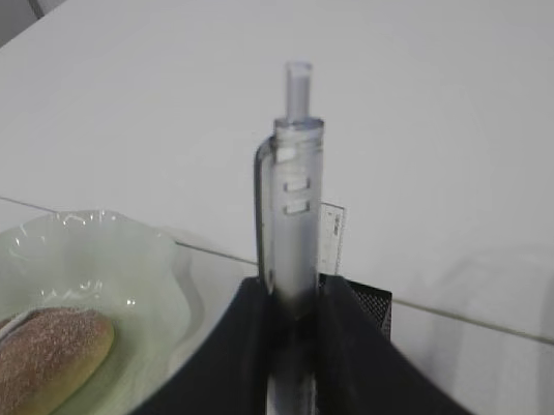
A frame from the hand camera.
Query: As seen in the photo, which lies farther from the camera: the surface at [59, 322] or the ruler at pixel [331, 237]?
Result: surface at [59, 322]
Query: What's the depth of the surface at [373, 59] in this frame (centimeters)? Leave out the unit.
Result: 63.3
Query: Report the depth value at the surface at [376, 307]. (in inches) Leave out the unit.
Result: 11.2
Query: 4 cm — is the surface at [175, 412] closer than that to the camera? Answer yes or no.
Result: No
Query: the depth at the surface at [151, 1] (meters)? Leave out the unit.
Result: 0.842
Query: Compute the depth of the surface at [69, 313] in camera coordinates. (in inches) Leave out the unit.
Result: 14.6
